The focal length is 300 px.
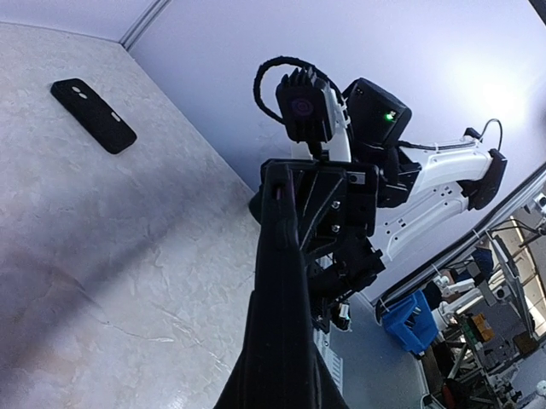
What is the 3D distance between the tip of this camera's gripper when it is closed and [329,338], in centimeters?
45.0

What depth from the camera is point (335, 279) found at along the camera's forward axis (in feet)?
1.75

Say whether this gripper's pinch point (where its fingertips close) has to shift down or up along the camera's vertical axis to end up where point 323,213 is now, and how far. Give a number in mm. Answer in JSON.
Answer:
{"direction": "up", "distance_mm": 45}

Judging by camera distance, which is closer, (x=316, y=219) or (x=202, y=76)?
(x=316, y=219)

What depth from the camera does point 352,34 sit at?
23.99 inches

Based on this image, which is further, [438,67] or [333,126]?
[438,67]

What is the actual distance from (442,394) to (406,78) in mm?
2787

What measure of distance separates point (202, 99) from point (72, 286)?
23.78 inches

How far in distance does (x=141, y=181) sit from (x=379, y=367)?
1.932 ft

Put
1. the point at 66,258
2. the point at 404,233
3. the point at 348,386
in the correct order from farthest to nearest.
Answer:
1. the point at 404,233
2. the point at 348,386
3. the point at 66,258

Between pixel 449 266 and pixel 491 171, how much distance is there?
404 millimetres

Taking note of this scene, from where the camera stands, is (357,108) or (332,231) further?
(357,108)

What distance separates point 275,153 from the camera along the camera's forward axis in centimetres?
73.0

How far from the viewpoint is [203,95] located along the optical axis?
0.71 m

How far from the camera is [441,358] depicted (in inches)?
128.77

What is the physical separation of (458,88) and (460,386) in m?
3.15

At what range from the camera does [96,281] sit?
0.781 feet

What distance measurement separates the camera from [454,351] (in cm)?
324.9

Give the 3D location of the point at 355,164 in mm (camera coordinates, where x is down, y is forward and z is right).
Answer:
(-33, 239, 66)

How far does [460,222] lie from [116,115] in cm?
81.5

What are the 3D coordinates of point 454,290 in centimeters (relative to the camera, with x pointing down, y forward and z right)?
(39.3, 117.4, 82.5)

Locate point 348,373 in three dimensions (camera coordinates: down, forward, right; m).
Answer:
(0.292, 0.456, 0.129)

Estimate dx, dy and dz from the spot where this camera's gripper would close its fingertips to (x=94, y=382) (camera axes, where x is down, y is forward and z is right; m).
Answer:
(0.085, 0.080, -0.139)

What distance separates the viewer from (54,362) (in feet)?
0.52

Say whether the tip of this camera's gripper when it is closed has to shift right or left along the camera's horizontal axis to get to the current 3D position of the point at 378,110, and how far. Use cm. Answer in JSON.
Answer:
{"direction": "right", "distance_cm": 10.1}

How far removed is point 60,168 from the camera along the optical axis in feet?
0.91

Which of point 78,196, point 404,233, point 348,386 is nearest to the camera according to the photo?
point 78,196
